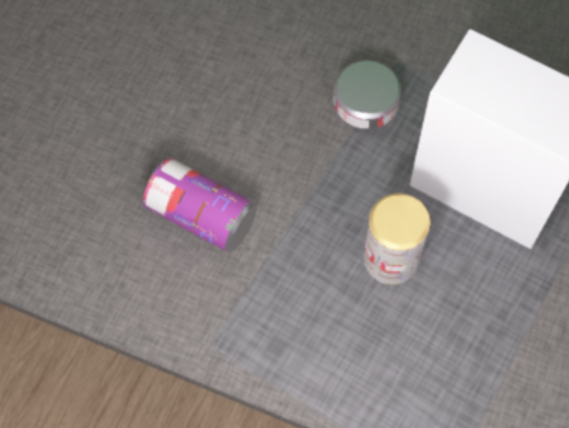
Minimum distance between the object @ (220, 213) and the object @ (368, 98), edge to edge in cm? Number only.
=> 16.8
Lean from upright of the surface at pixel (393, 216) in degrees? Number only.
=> 90
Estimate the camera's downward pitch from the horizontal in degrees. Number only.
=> 67
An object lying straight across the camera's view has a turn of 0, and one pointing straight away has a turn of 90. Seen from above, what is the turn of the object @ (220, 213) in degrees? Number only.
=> 30
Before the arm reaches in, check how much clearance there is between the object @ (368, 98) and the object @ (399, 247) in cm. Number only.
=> 14.2
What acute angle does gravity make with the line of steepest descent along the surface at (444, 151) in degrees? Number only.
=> 0
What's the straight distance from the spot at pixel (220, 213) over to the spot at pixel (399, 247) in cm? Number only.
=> 21.5
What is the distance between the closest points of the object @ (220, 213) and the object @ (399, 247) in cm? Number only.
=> 13.5
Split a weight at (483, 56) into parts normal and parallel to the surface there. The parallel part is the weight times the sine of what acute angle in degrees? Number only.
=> 0
